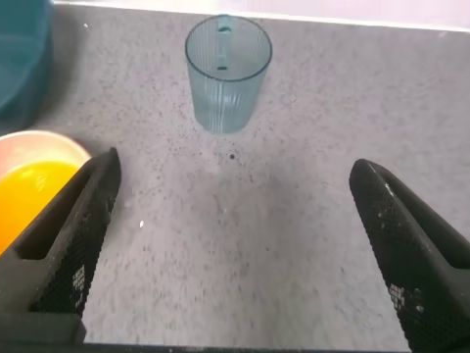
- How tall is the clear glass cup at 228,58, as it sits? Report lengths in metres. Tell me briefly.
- In this pose, the height of the clear glass cup at 228,58 is 0.107 meters.
